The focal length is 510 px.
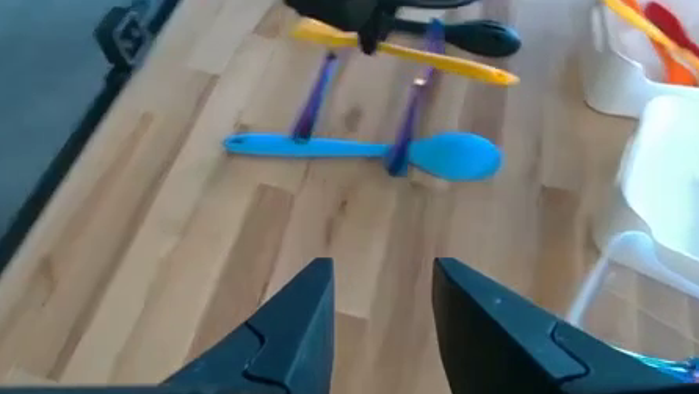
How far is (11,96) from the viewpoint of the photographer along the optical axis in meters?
1.624

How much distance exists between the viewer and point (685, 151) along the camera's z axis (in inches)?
19.04

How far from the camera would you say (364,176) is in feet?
1.631

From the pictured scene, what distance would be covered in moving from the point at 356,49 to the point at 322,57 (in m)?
0.042

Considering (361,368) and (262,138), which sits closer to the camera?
(361,368)

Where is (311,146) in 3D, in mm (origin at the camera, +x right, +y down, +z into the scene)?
(-38, -50, 505)

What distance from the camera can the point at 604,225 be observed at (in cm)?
44.9

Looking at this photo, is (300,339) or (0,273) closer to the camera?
(300,339)

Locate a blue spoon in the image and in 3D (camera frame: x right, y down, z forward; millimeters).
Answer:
[372, 148], at (22, -48, 505)

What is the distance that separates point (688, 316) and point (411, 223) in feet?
0.808

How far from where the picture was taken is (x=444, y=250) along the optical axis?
460mm

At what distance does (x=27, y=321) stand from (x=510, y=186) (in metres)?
0.447

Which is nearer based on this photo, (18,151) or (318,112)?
(318,112)

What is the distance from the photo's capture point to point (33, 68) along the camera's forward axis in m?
1.690

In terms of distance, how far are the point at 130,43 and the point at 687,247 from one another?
1.932ft

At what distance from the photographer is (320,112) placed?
0.537 meters

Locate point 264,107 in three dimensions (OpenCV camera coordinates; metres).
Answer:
(-0.091, -0.095, 0.537)

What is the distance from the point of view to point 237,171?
19.54 inches
